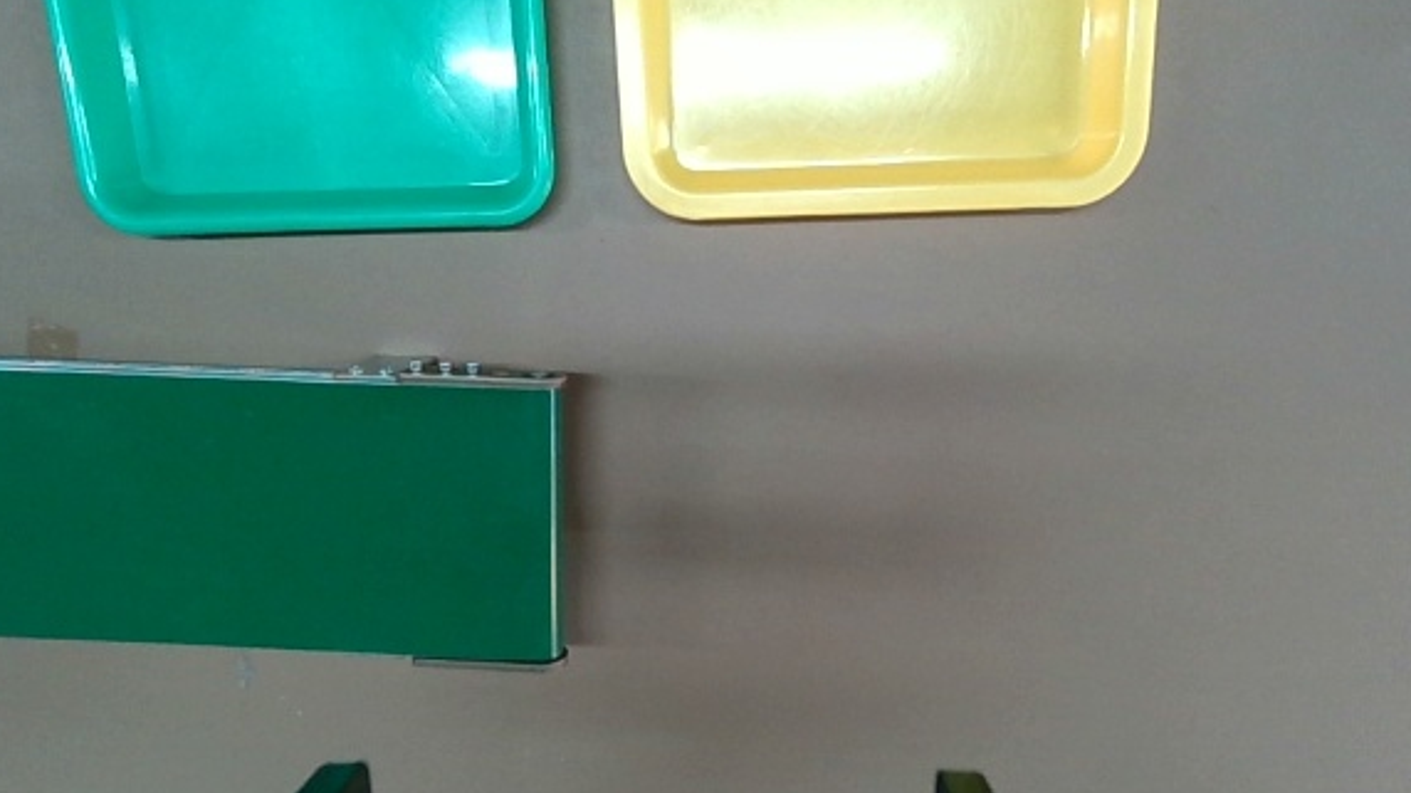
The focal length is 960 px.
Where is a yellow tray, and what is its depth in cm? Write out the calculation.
Pixel: (863, 33)
Edges: (616, 34), (1152, 34)
Size in the image = 1152 - 616 = 536 px
True size ≈ 26.7 cm
Depth = focal length * true size / size in the image = 960 * 26.7 / 536 = 47.8 cm
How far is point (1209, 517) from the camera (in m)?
0.552
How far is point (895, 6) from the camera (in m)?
0.489
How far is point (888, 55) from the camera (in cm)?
49.6
